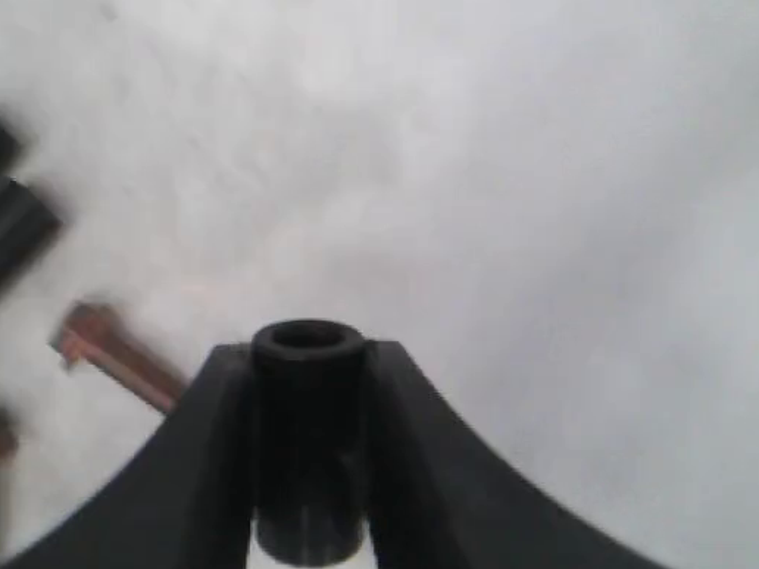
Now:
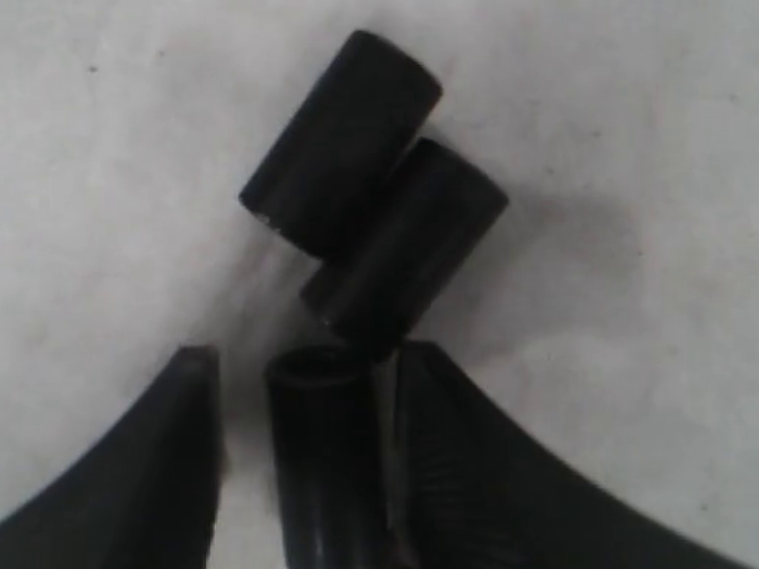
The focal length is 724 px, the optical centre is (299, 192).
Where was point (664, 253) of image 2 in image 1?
[152, 251]
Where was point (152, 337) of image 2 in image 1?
out of view
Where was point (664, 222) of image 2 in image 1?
[154, 231]
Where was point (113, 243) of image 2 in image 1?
out of view
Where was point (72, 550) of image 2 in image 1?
on the gripper
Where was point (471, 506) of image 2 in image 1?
on the gripper
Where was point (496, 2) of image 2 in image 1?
[53, 75]
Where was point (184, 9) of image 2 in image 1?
out of view
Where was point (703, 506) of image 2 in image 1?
hidden
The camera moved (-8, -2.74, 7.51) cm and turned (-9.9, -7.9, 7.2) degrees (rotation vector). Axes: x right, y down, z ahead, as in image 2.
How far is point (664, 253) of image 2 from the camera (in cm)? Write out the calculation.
Same point in image 1: (152, 251)
Lens distortion: small
Without the rotation = (152, 251) rotated by (9.9, 7.9, -7.2) degrees = (254, 137)
Shift in x = 254 - 664 = -410 px
Pixels from centre = 254 - 299 = -45 px
Depth = (focal length · move right - pixels from centre · move ahead) / shift = (724 · (-8) - (-45) · 7.51) / (-410) = (-5792 - (-337.95)) / (-410) = -5454.05 / (-410) = 13.3 cm
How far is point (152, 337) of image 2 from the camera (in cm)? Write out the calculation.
Same point in image 1: out of view, so can't triangulate
Estimated depth ≈ 12.9 cm
